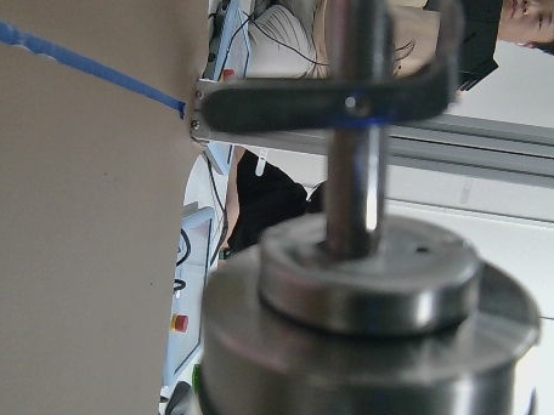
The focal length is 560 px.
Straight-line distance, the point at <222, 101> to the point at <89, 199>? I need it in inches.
11.8 inches
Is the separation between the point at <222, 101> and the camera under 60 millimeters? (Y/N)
N
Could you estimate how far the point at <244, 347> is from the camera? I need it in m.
0.145 meters
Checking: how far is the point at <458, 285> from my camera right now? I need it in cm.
15.1 centimeters
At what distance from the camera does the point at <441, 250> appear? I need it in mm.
172 millimeters
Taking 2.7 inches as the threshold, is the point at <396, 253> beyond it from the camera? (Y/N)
Y
